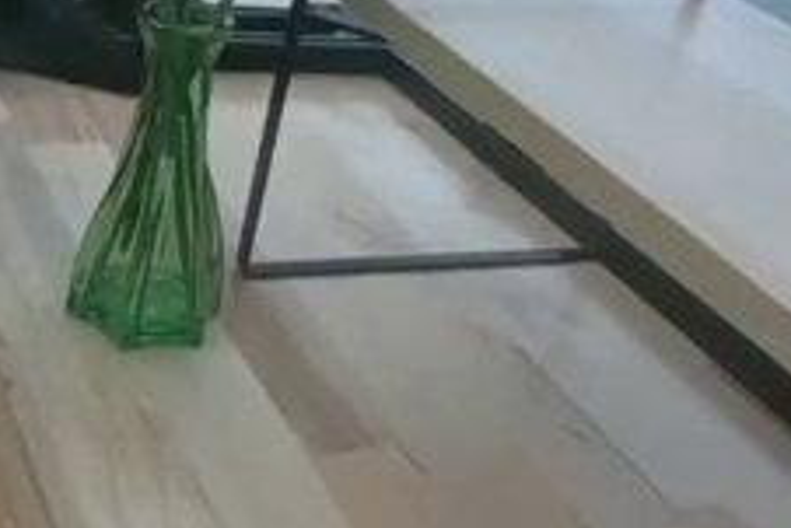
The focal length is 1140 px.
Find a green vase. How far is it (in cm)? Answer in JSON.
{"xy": [148, 260], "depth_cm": 44.9}
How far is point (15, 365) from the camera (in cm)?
43.4
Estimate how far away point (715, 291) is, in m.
0.27
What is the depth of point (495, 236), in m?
0.61
